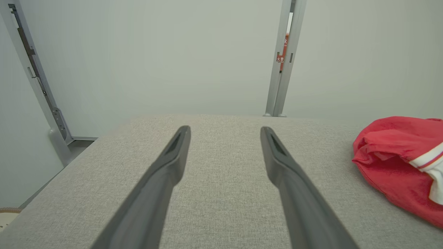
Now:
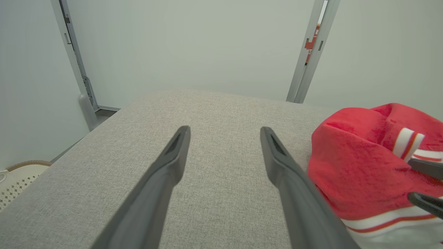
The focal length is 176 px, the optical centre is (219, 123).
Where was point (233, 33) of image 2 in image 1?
[205, 52]
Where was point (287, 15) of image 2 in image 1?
[255, 32]
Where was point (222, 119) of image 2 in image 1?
[199, 145]
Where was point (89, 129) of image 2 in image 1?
[63, 165]
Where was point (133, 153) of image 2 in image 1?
[101, 198]
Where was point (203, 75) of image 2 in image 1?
[180, 95]
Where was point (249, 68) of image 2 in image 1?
[226, 84]
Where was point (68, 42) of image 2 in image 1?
[33, 76]
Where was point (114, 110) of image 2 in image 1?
[91, 140]
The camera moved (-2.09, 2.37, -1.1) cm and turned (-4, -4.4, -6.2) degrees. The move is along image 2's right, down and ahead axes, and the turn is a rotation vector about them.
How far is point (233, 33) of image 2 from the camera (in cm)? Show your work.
In image 1: (205, 52)
Lens distortion: small
Without the rotation = (205, 52) rotated by (4, 4.4, 6.2) degrees = (227, 37)
Disparity in x = 227 − 233 = -6 px, too small to triangulate
Depth by eye ≈ 66.2 cm
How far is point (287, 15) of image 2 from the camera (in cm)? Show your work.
In image 1: (255, 32)
Lens distortion: small
Without the rotation = (255, 32) rotated by (4, 4.4, 6.2) degrees = (282, 19)
Disparity in x = 282 − 287 = -5 px, too small to triangulate
Depth by eye ≈ 61.0 cm
